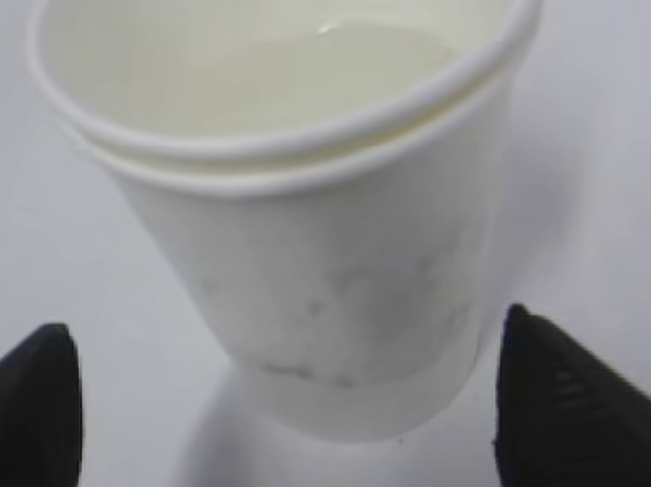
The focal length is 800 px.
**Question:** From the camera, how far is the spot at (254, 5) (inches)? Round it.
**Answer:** 6 inches.

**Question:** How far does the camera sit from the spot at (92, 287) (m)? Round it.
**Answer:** 0.19 metres.

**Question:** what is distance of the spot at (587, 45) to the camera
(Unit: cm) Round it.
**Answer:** 22 centimetres.

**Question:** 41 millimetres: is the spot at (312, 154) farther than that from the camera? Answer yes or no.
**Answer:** Yes.

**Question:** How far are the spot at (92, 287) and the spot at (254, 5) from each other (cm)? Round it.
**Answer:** 8 centimetres.

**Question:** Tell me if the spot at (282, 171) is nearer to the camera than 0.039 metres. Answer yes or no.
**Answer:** No.

